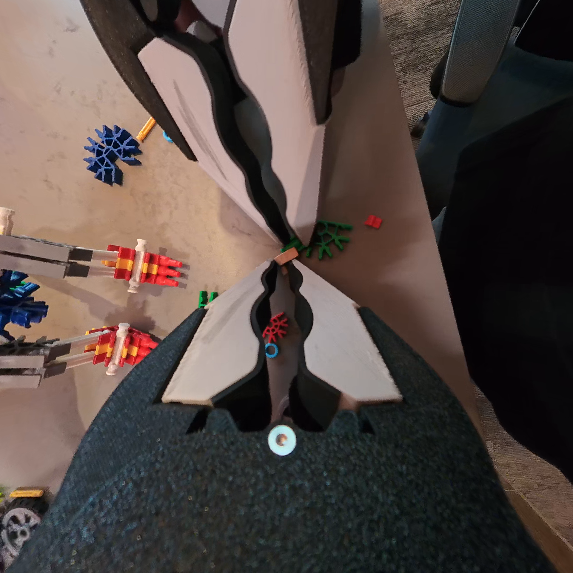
Query: Checking: how far is the beige table seen at (77, 77) from the orange rod seen at (146, 128)?
Result: It's about 68 mm.
Query: Depth reading at the blue snowflake connector seen at (111, 153)?
Result: Around 163 mm.
Query: Along the viewing direction, how far away is the beige table seen at (77, 77)?
Result: Looks like 168 mm.
Query: Tell me how far into the scene the spot at pixel (92, 285) sits, measured from the camera.
Result: I'd estimate 172 mm.
